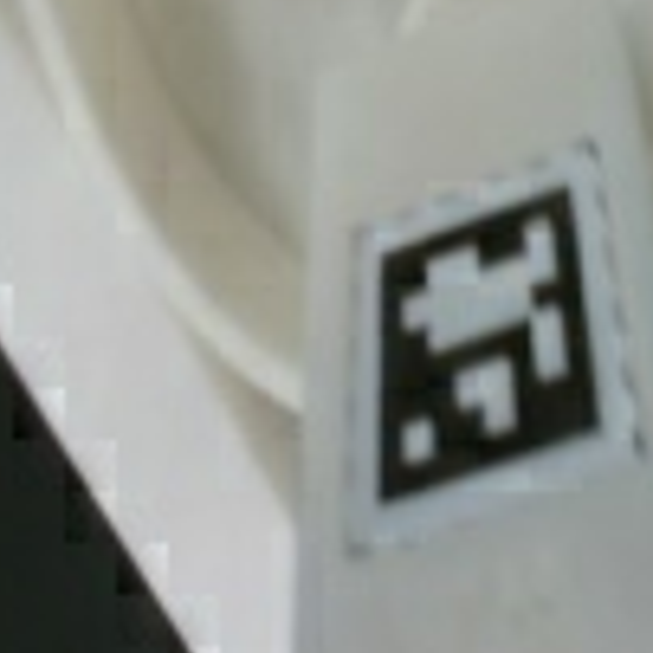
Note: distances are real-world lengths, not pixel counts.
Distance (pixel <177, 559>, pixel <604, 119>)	7.5 cm.
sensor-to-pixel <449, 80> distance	11.1 cm.
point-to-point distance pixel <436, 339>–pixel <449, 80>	2.4 cm.
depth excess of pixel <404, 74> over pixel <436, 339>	2.0 cm.
